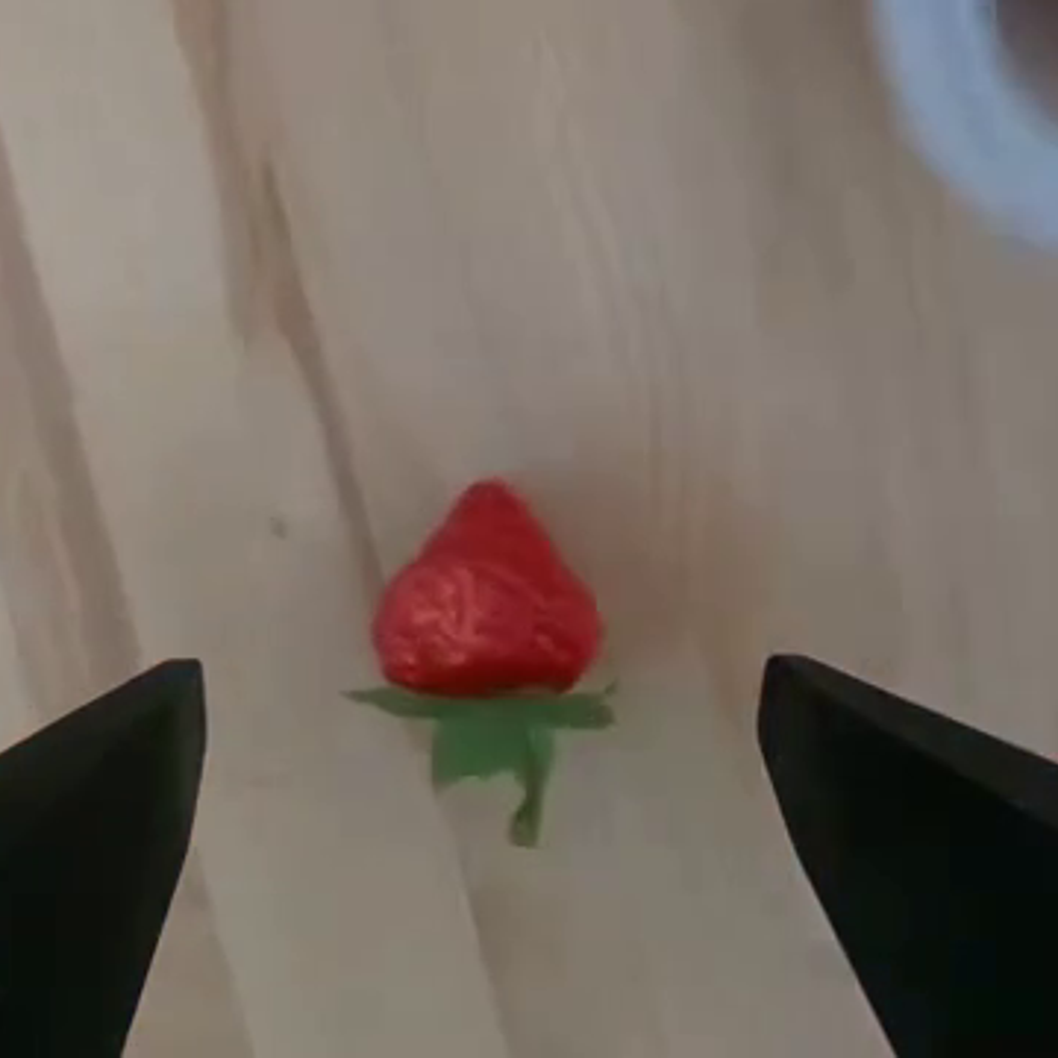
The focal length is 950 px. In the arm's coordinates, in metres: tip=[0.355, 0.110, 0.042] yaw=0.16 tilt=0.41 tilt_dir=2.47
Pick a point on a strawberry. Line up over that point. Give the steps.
Strawberry: pixel (486, 601)
Spot straight below the gripper: (505, 666)
Gap right in the image ≈ -0.003 m
Gap up in the image ≈ 0.009 m
Image right, in the arm's axes = (cos(yaw), sin(yaw)) = (cos(0.16), sin(0.16)) = (0.987, 0.159)
Image up, in the arm's axes = (-sin(yaw), cos(yaw)) = (-0.159, 0.987)
Move = gap right × image right + gap up × image up = -0.003 × (0.987, 0.159) + 0.009 × (-0.159, 0.987) = (-0.004, 0.008) m
New position = tip + move = (0.355, 0.110) + (-0.004, 0.008) = (0.351, 0.118) m
Length of the move = √((-0.004)² + 0.008²) = 0.009 m
Lined up before the move (within 0.02 m)? 0.009 < 0.02, so yes
